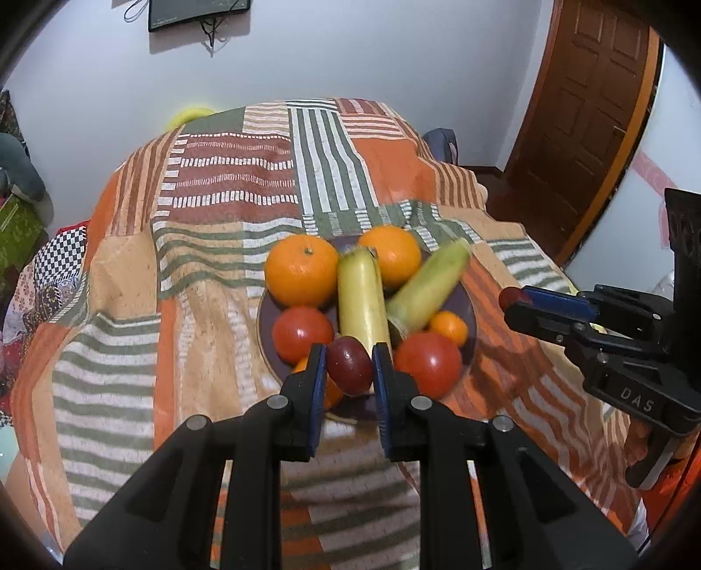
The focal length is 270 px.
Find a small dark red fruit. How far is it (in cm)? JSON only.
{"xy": [349, 365], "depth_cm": 10.9}
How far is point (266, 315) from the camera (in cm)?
22.2
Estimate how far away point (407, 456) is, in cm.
6.5
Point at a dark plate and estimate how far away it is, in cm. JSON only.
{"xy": [471, 327], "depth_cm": 22.0}
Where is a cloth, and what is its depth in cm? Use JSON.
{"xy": [228, 184], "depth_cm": 30.7}
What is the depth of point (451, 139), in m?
1.21
